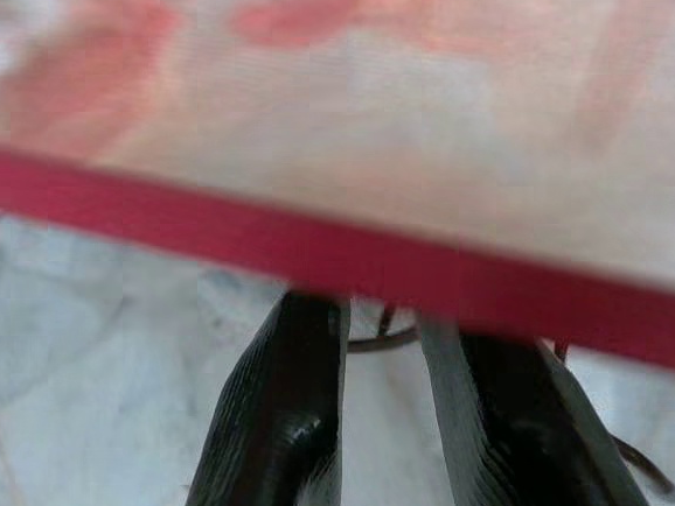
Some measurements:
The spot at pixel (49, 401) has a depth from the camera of 833 millimeters.
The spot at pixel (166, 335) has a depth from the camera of 878 millimeters.
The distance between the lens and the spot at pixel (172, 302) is 911 millimeters.
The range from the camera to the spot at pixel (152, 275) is 945 millimeters.
